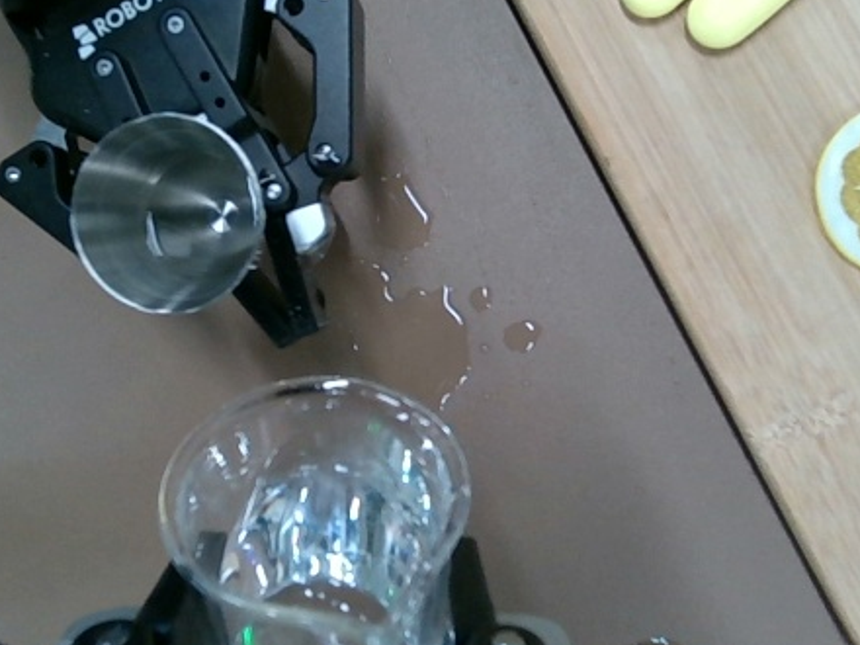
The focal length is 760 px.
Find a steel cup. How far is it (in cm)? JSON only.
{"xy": [167, 210], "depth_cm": 17.7}
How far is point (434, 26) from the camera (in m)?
0.302
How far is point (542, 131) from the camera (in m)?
0.292
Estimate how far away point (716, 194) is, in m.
0.260
